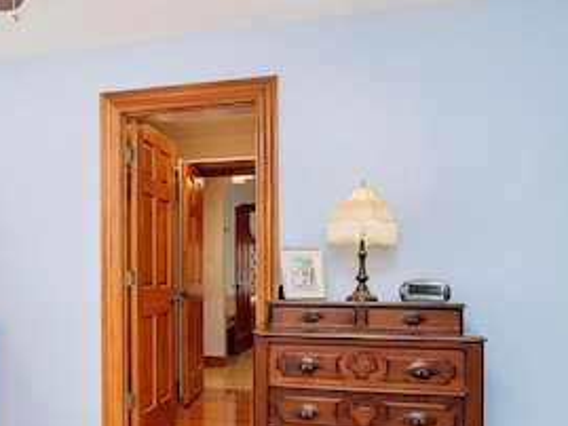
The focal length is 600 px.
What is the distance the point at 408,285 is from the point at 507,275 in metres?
0.53

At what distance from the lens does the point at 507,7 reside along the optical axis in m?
3.45

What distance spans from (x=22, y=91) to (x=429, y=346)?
9.15 ft

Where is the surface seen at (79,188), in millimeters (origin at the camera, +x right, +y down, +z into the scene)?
(-1268, -153, 3566)

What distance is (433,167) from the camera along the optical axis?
3.40m

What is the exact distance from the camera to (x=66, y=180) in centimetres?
358

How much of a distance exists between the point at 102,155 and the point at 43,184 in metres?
0.44

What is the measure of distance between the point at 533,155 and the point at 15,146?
9.48ft

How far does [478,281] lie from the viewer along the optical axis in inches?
131

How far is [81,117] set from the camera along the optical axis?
142 inches

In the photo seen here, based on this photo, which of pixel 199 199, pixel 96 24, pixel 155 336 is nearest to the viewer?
pixel 96 24

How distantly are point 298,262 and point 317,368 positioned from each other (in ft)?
2.09

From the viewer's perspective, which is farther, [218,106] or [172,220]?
[172,220]

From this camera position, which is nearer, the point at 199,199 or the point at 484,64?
the point at 484,64

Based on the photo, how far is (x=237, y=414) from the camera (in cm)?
480

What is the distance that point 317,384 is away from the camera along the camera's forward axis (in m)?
2.84

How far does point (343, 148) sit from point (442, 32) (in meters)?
0.74

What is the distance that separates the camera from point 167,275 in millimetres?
4398

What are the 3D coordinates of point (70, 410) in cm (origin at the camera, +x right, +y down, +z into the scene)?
(-131, 121, 342)

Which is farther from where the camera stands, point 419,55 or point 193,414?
point 193,414

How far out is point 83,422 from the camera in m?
3.41

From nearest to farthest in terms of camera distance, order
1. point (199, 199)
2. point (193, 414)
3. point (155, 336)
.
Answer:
point (155, 336) < point (193, 414) < point (199, 199)

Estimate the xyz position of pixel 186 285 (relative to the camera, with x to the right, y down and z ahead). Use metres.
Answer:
(-0.84, 0.62, 5.03)
